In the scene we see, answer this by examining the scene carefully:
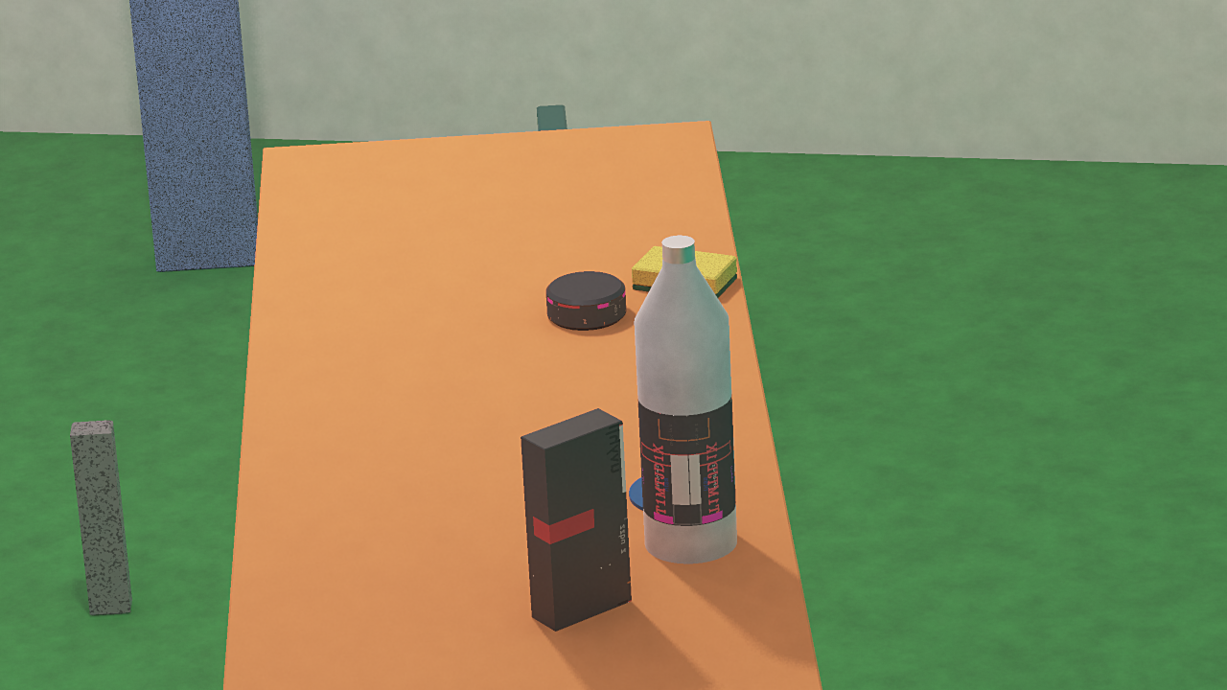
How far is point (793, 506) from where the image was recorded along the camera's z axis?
602.4 centimetres

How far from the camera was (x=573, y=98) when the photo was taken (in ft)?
23.981

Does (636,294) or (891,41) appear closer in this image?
(636,294)

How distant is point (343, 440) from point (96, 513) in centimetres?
166.6

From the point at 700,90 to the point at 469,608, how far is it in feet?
11.585

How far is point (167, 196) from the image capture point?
22.509ft

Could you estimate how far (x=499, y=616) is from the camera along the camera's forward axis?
3.789m

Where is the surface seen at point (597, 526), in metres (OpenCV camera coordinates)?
(-0.014, 0.166, 3.748)

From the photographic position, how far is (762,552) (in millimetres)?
3881

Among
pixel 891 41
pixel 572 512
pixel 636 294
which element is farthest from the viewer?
pixel 891 41

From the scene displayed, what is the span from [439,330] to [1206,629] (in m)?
1.650

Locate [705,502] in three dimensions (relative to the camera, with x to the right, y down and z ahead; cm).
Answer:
(8.6, 14.7, 384.3)

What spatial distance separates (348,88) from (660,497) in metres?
3.624

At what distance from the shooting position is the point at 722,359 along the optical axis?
380.0cm

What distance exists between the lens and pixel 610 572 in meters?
3.776

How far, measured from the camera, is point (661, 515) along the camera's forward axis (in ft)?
12.649
